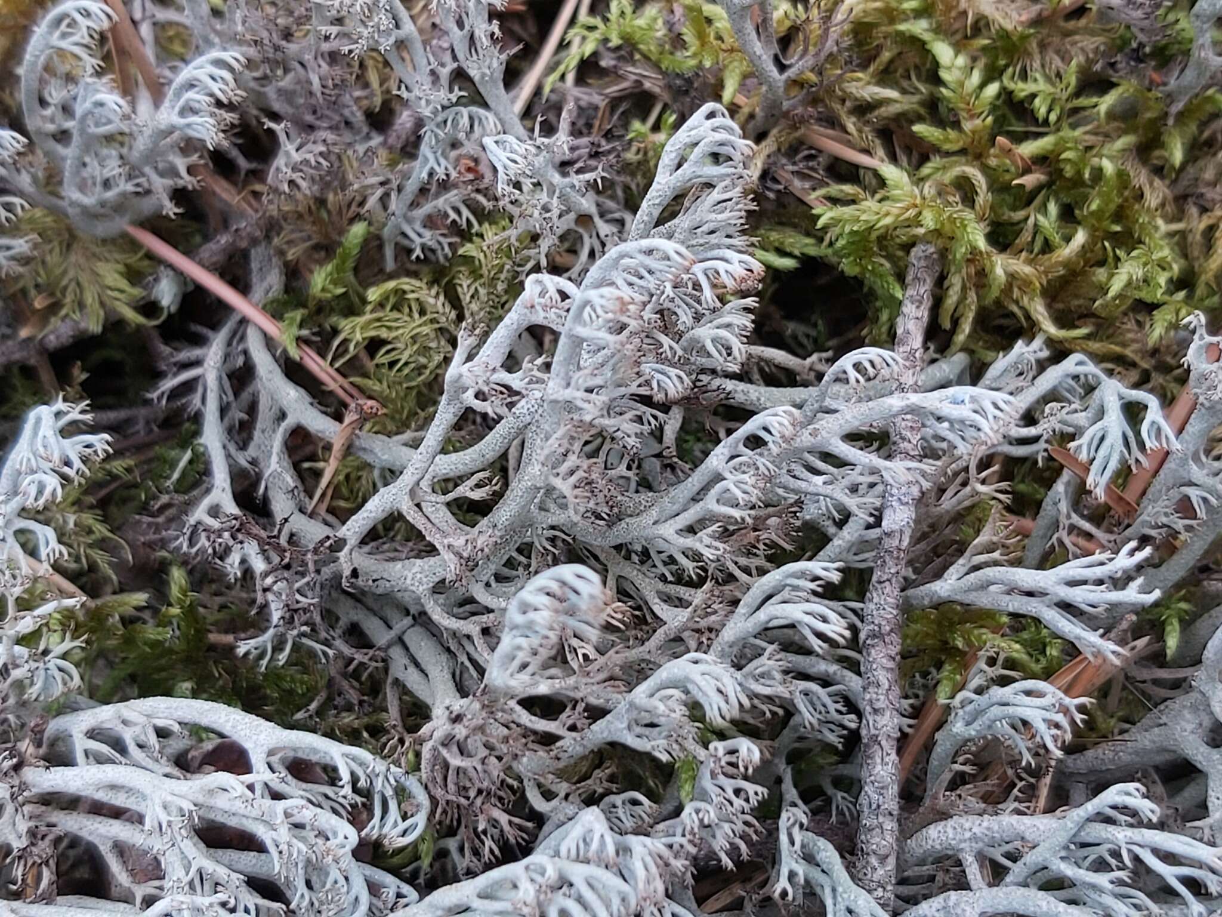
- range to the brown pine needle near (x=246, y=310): 12 centimeters
